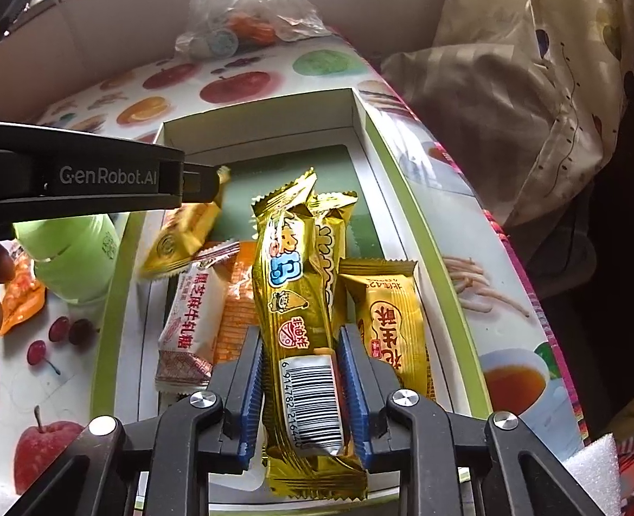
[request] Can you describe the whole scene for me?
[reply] A black gripper with blue pads is around a shiny gold snack packet over an open box with green edges. Other wrapped snacks in gold, orange and white lie in the box. The table cover beneath is printed with fruit and a cup of tea, and a clear plastic bag sits toward the back.
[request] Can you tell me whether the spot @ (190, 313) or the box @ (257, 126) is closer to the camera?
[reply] The spot @ (190, 313)
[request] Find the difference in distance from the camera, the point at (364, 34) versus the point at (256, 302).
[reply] 0.400m
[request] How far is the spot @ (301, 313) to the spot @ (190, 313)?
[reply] 0.051m
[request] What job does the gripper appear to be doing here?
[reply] Picking up or placing a wrapped snack
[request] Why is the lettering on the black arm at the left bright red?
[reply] The lettering on the black arm isn't bright red; it is a pale whitish grey.
